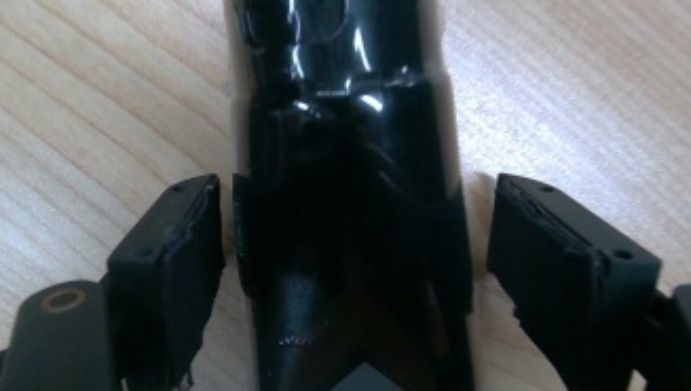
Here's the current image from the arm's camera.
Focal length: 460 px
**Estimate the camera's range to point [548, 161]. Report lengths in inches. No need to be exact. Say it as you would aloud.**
Four inches.

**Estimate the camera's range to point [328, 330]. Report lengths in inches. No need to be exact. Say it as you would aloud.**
Three inches.

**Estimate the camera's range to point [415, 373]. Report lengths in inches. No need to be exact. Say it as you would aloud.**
Three inches.

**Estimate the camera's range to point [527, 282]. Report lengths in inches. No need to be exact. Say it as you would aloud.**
Three inches.

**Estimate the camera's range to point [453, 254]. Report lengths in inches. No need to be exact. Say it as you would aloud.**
Three inches.

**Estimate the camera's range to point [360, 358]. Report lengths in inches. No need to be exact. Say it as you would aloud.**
Three inches.

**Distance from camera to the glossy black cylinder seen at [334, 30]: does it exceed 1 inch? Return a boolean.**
True

